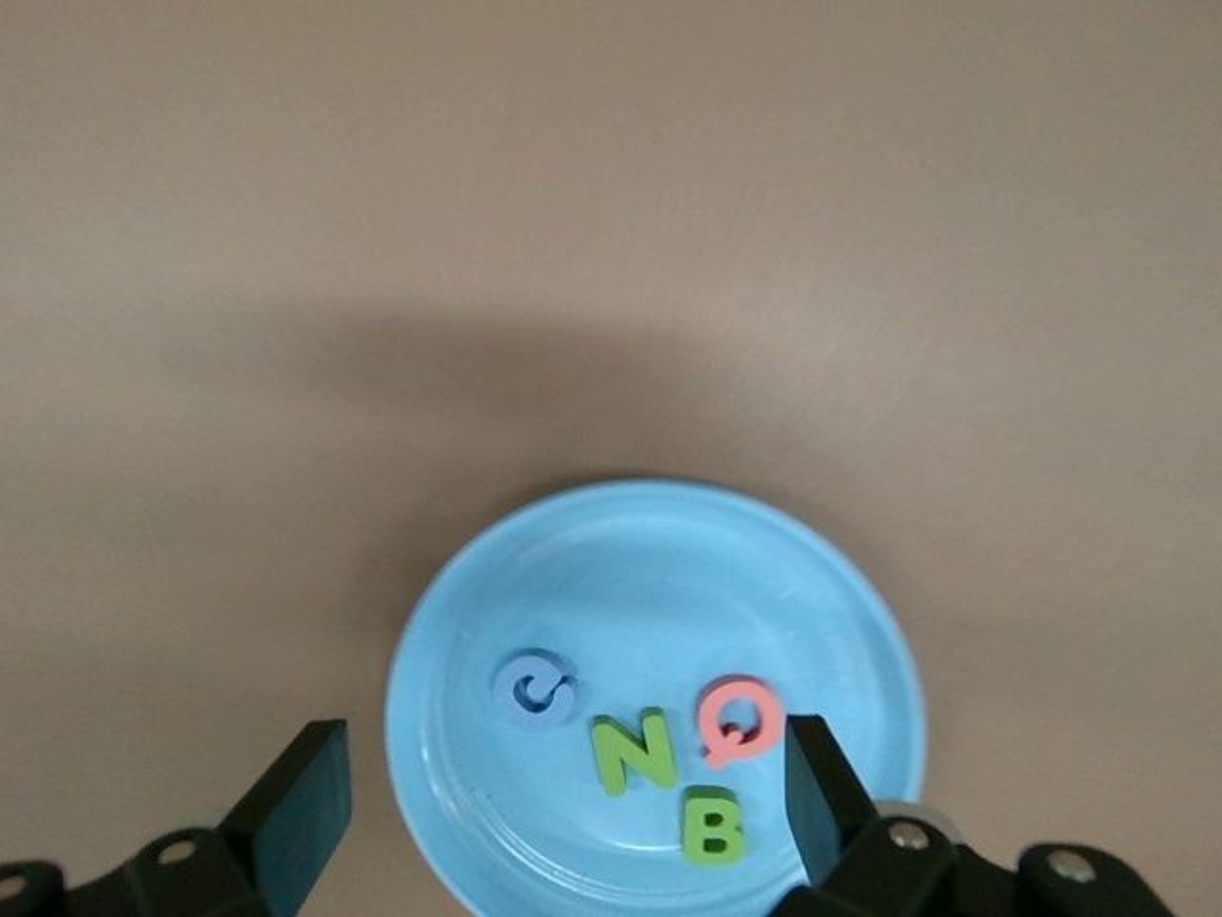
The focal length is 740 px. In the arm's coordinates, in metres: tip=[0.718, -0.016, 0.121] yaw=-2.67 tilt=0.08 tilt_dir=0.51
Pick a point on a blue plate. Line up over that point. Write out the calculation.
Blue plate: at (655, 587)
Spot straight below the gripper: (609, 586)
Offset right in the picture ≈ 0.018 m
Offset up in the picture ≈ 0.000 m
Picture right, in the arm's axes = (cos(yaw), sin(yaw)) = (cos(-2.67), sin(-2.67)) = (-0.891, -0.454)
Picture up, in the arm's axes = (-sin(yaw), cos(yaw)) = (0.454, -0.891)
Move = offset right × picture right + offset up × picture up = 0.018 × (-0.891, -0.454) + 0.000 × (0.454, -0.891) = (-0.016, -0.008) m
Target = tip + move = (0.718, -0.016) + (-0.016, -0.008) = (0.702, -0.024) m
Distance to move = √((-0.016)² + (-0.008)²) = 0.018 m
Already lined up (within 0.02 m)? 0.018 < 0.02, so yes
